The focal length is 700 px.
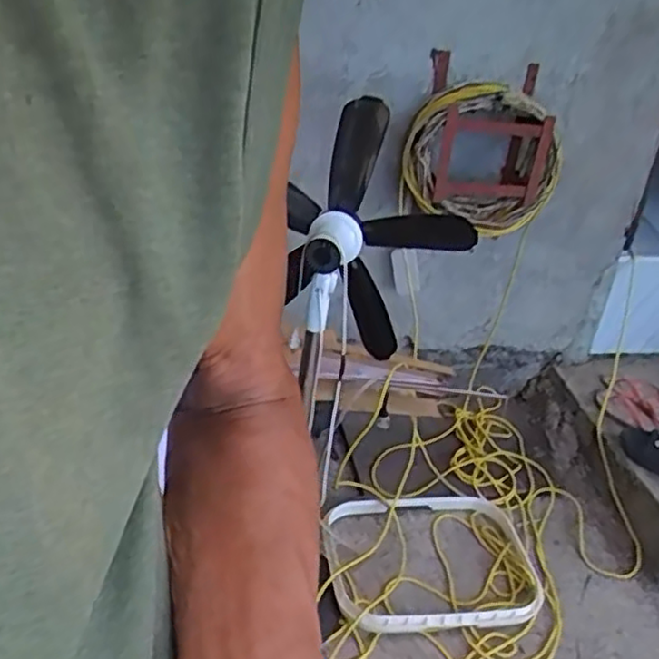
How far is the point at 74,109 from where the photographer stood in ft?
0.618

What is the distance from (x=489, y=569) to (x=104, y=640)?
1.398 m

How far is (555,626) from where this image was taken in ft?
4.662

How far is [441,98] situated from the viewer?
1.406 meters

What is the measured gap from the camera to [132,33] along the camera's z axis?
197mm

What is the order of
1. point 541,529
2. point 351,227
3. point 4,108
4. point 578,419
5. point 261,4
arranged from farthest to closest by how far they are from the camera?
point 578,419, point 541,529, point 351,227, point 261,4, point 4,108

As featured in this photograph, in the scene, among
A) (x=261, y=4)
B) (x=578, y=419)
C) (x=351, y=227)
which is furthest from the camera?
(x=578, y=419)

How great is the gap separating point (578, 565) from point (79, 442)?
5.083ft

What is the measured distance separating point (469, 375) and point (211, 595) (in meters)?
1.579

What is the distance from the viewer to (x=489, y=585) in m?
1.482

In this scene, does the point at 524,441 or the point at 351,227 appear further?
the point at 524,441

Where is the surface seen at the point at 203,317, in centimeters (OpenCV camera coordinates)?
(-4.4, -0.4, 24.3)

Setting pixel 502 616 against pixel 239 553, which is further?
pixel 502 616

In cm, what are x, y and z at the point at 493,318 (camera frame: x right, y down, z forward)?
(41.3, -2.9, 176.2)

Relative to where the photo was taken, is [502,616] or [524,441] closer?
[502,616]

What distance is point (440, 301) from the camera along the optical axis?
173.2 centimetres

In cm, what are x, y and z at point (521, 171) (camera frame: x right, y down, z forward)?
(40.5, -33.4, 147.3)

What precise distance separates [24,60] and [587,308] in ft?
5.922

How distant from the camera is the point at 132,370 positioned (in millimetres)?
242

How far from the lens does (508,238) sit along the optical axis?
1.622 m

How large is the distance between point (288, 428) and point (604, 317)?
1654 millimetres

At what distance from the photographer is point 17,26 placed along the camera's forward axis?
0.174 m

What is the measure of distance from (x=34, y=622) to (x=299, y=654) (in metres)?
0.106
